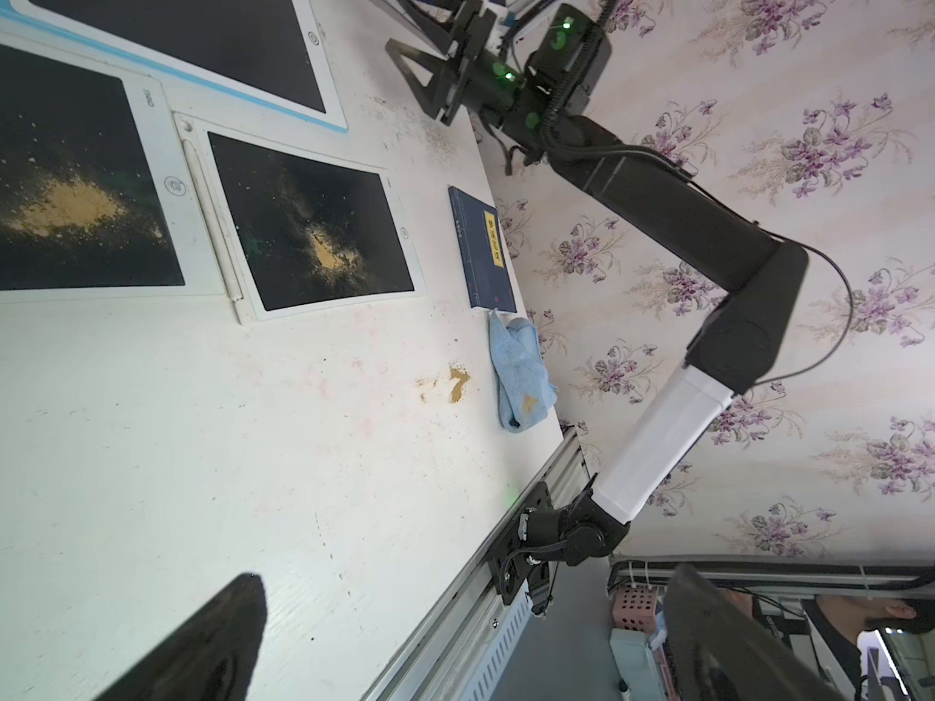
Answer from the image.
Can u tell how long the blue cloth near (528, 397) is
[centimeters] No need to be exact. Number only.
16
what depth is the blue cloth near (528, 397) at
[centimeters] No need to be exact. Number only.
64
